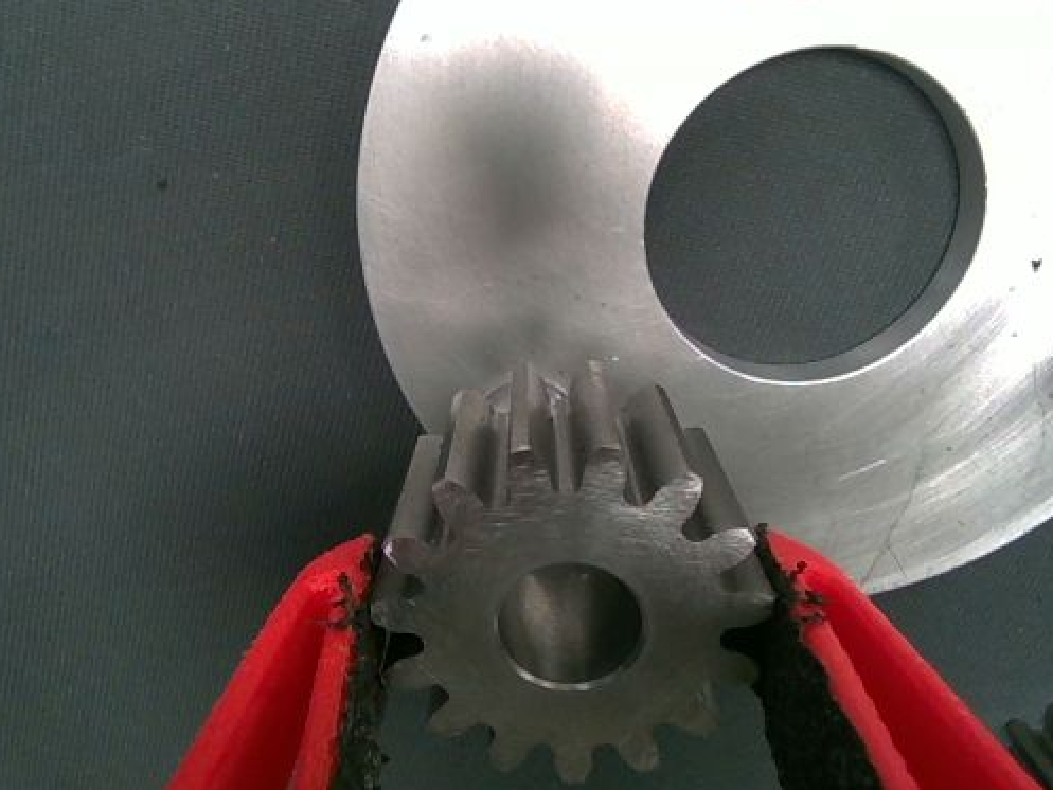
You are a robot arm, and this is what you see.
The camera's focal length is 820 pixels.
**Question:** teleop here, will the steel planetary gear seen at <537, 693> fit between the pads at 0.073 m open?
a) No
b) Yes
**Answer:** b) Yes

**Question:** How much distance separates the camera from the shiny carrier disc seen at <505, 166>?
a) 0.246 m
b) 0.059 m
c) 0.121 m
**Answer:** c) 0.121 m

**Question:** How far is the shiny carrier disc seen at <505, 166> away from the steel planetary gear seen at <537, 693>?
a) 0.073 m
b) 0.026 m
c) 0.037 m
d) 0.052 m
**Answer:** a) 0.073 m

